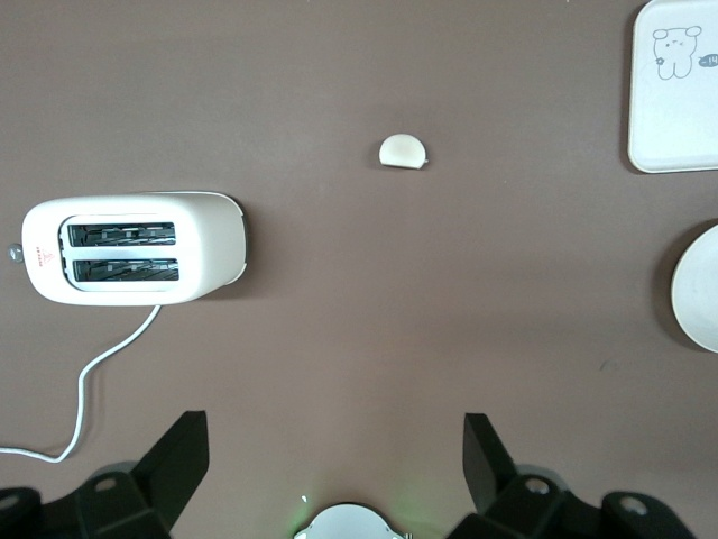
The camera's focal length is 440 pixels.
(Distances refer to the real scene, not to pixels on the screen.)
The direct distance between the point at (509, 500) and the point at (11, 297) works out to 827 mm.
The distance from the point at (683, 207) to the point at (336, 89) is 514 mm.
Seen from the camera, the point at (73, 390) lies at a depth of 704 mm.
